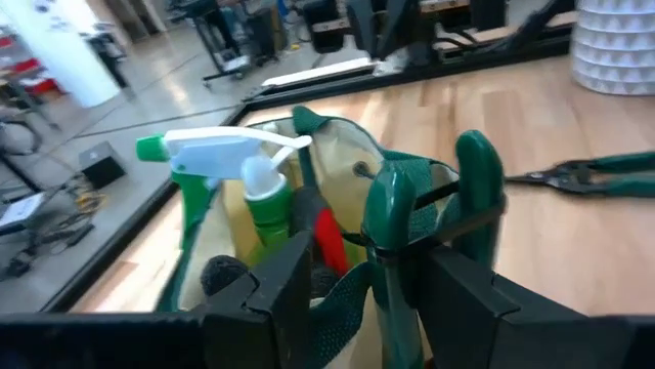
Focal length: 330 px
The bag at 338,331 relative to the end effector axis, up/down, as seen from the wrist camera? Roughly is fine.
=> 32 mm down
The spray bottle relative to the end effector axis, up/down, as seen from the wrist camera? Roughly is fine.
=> 9 mm up
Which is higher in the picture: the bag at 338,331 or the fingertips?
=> the fingertips
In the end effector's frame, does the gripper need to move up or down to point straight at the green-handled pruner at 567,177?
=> down
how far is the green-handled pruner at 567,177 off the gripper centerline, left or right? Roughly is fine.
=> 206 mm right
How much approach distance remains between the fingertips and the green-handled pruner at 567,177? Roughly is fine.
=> 189 mm
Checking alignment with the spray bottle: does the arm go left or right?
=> left
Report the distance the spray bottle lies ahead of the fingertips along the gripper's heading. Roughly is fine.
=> 85 mm
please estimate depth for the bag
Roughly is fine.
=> 116 mm
